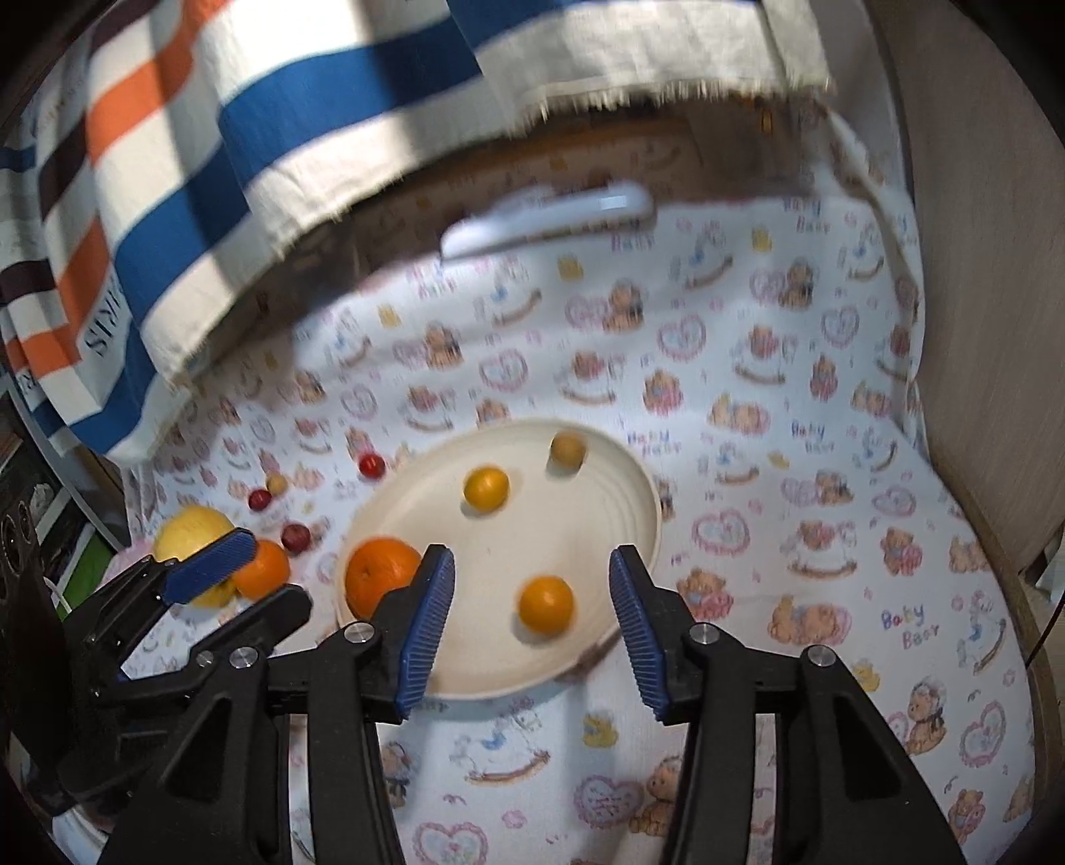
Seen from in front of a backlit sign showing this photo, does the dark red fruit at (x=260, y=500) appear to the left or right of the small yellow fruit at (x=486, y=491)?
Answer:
Left
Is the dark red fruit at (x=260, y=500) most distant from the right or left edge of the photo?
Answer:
Right
